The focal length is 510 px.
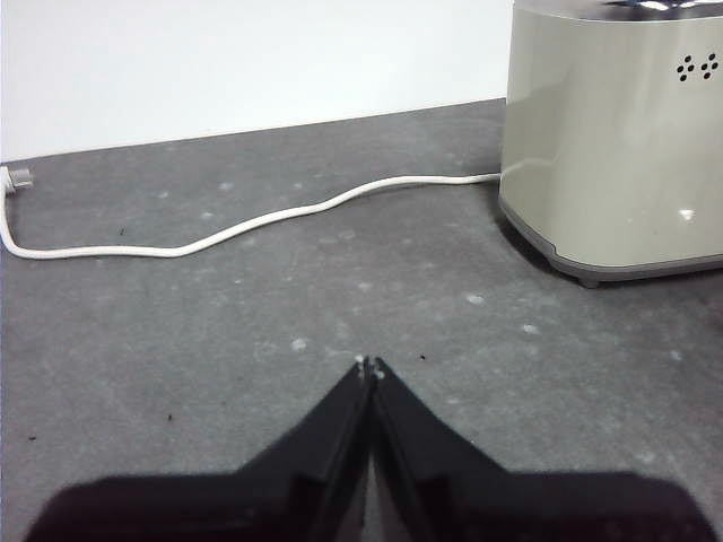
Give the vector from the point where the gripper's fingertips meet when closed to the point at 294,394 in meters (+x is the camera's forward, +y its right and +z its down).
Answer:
(0.160, -0.043, 0.043)

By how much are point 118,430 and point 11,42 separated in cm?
58.1

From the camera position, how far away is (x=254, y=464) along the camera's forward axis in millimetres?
81

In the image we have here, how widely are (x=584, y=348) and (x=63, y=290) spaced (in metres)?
0.38

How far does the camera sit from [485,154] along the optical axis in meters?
0.59

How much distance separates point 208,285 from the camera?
39.4cm

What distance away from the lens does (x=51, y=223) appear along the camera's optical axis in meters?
0.51

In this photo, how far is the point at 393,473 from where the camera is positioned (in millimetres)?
91

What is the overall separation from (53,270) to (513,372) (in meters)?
0.37

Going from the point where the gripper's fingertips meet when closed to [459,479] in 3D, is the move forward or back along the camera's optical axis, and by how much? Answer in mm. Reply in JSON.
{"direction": "back", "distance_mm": 76}

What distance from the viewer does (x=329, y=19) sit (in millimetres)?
690

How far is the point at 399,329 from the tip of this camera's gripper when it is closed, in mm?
204

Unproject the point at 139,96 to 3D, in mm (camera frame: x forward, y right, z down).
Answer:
(682, -305, -232)

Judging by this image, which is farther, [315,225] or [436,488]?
[315,225]

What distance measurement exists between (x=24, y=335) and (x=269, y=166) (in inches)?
12.72

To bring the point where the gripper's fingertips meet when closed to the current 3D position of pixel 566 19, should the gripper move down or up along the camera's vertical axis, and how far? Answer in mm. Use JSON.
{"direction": "up", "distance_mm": 168}

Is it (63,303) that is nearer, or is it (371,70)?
(63,303)

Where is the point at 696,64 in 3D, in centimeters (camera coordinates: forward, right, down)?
(27.0, 17.1, -10.9)

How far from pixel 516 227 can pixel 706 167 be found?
132 millimetres

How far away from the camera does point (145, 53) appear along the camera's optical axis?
659mm

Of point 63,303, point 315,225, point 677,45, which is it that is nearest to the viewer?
point 677,45

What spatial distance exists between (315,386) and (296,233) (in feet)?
0.63

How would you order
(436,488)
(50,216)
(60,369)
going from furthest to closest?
1. (50,216)
2. (60,369)
3. (436,488)

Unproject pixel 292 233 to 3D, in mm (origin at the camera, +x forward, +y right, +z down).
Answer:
(458, -70, -34)

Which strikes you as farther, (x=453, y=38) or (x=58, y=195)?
(x=453, y=38)

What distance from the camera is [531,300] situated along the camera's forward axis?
351 millimetres

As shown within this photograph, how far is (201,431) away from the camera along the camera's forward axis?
0.28 m
